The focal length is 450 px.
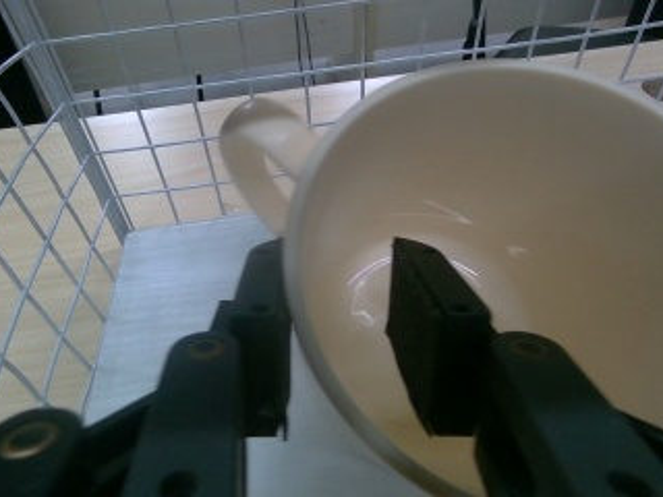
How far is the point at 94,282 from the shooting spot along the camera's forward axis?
0.738 ft

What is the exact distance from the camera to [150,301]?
0.20 metres

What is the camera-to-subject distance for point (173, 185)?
0.28 meters

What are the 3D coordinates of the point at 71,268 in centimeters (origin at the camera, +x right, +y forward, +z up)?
(-14.2, 23.5, -1.1)

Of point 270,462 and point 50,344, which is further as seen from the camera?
point 50,344

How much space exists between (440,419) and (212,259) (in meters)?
0.16

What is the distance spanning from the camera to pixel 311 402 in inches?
6.36

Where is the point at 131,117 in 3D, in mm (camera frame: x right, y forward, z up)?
(-158, 344, 104)

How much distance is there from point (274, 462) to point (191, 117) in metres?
0.27

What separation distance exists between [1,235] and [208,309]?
16.3 cm

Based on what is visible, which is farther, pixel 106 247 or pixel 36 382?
pixel 106 247

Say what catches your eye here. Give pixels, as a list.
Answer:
- cream cup (523, 239)

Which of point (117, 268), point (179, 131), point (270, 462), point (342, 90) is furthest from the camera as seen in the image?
point (342, 90)

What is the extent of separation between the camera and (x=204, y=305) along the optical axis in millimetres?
196

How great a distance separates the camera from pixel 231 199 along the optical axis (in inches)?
10.28

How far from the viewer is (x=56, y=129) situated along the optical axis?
1.141ft

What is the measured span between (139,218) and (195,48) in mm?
1621

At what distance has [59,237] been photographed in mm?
253
